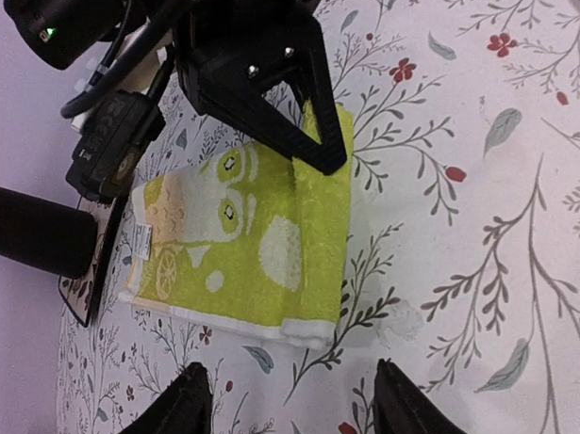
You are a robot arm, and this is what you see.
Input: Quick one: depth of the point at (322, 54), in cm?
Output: 14.6 centimetres
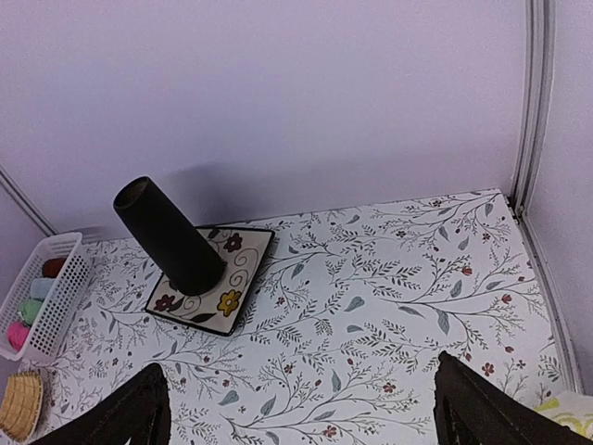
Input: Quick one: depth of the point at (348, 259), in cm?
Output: 49.7 centimetres
